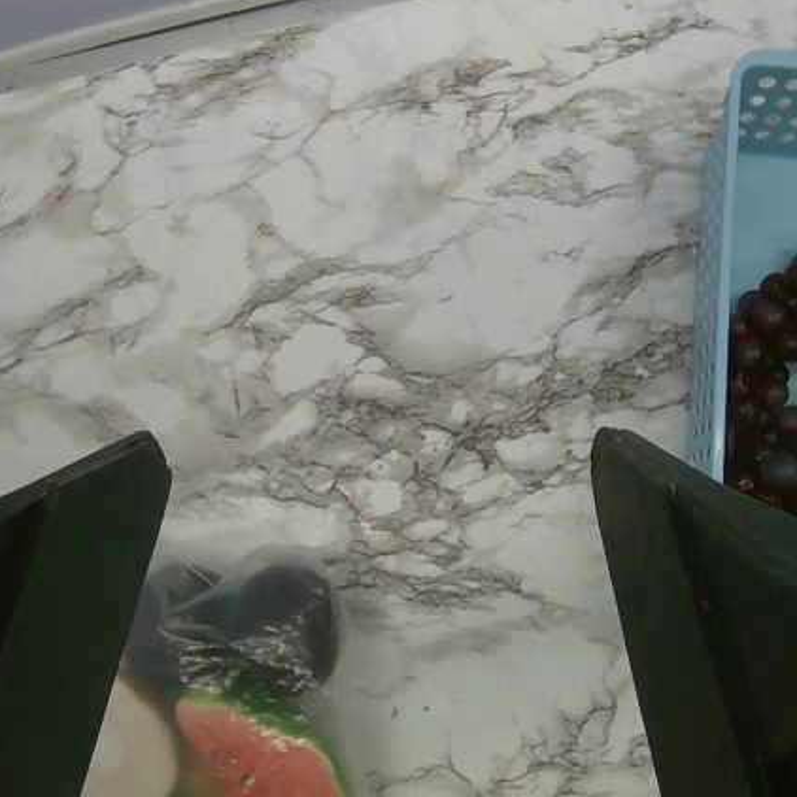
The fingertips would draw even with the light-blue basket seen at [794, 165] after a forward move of 31.3 cm.
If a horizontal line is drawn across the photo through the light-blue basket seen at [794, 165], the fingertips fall below it.
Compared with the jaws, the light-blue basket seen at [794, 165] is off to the right.
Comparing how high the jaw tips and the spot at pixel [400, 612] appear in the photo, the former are higher.
